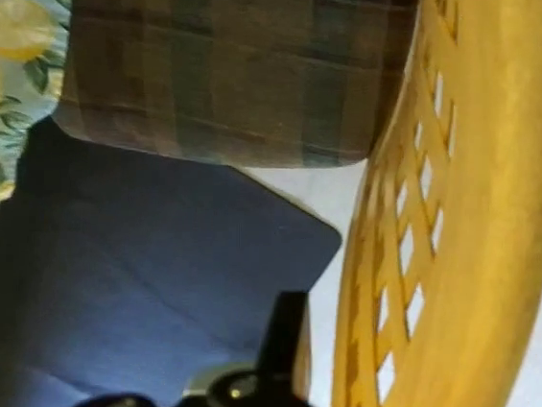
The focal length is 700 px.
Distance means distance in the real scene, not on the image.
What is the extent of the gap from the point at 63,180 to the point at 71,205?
64 mm

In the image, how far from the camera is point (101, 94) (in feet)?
2.927

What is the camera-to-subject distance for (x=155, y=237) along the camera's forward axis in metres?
1.638

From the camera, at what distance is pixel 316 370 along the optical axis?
5.602ft

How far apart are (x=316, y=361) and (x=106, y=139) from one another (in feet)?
3.091

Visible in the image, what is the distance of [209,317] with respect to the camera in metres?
1.718

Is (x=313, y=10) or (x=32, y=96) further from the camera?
(x=32, y=96)

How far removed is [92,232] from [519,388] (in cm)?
104.4

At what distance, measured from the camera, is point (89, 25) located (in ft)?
2.765

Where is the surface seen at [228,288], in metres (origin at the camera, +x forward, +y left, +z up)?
(1.649, 0.094, -0.197)

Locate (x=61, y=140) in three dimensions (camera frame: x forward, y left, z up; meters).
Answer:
(1.576, 0.436, 0.131)

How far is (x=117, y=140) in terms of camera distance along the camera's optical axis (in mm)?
929

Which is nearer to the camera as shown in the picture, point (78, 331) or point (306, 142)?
point (306, 142)

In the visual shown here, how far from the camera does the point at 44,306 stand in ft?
6.180

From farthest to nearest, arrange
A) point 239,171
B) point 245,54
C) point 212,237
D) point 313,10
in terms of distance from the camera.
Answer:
point 212,237 > point 239,171 > point 245,54 > point 313,10

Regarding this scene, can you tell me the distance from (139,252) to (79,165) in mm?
239

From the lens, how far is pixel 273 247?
1541mm

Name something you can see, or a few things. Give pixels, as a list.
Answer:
- chair [511, 89]
